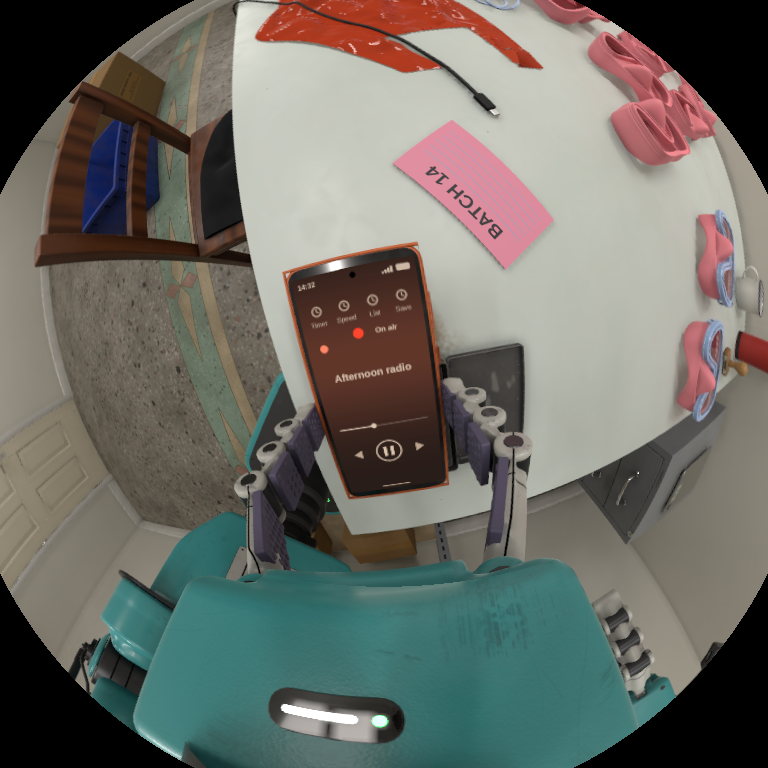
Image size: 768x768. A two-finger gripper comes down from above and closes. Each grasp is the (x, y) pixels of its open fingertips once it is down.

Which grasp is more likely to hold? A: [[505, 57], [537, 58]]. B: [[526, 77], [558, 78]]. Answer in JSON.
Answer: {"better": "A", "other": "misses"}

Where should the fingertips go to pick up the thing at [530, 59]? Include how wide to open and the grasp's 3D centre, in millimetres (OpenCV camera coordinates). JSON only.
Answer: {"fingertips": [[510, 62], [534, 55]], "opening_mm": 57, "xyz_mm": [155, -363, 80]}

